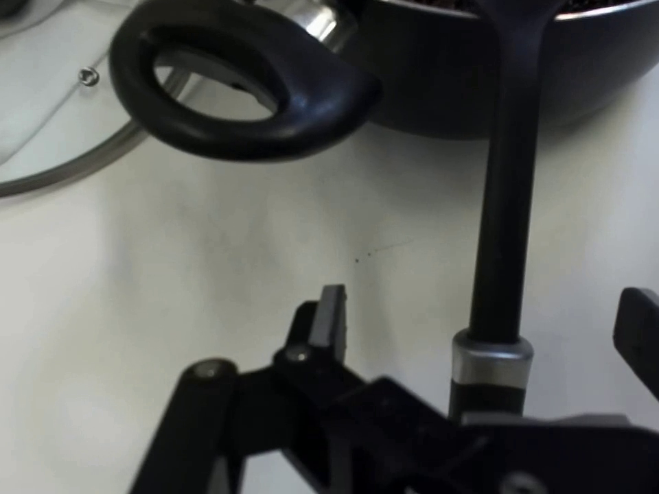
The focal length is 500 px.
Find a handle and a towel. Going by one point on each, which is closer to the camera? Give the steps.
Handle: at (230, 36), depth ≈ 15.9 cm
Towel: at (10, 73), depth ≈ 27.0 cm
Comparison: 15.9 < 27.0
Closer to the camera: handle
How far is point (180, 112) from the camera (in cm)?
14.7
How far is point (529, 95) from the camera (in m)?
0.148
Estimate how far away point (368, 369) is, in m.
0.229
